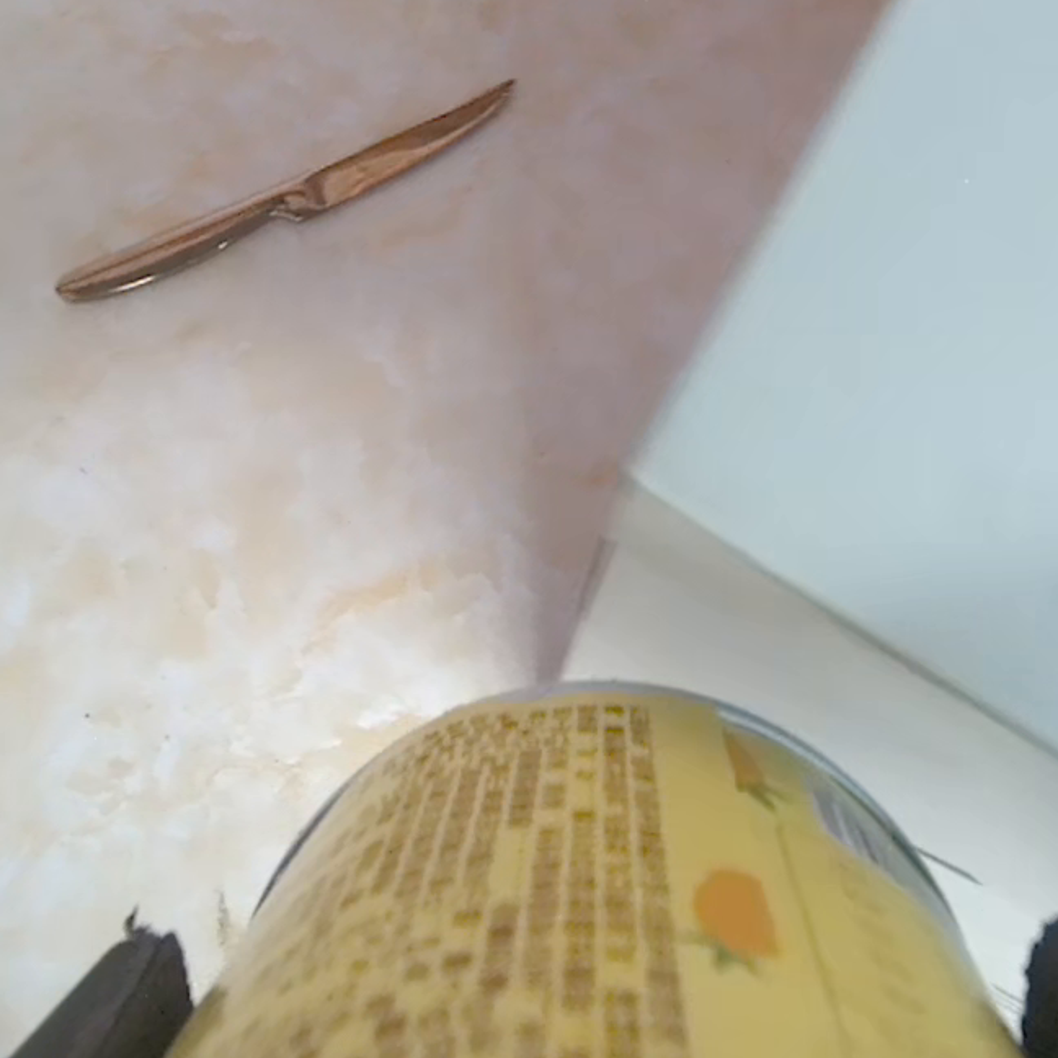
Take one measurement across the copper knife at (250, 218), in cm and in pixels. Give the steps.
Physical size ~ 20.6 cm
Edges: (65, 300), (503, 108)
Size in the image = sqrt((503 - 65)**2 + (300 - 108)**2) = 478 px
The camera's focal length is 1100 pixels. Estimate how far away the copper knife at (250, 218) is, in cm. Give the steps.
Distance = focal length * physical size / size in the image = 1100 * 20.6 / 478 = 47.4 cm
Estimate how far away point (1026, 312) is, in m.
0.099
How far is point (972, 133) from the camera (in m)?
0.105
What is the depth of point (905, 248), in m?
0.100
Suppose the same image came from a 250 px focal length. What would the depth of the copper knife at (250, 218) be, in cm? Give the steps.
Distance = focal length * physical size / size in the image = 250 * 20.6 / 478 = 10.8 cm
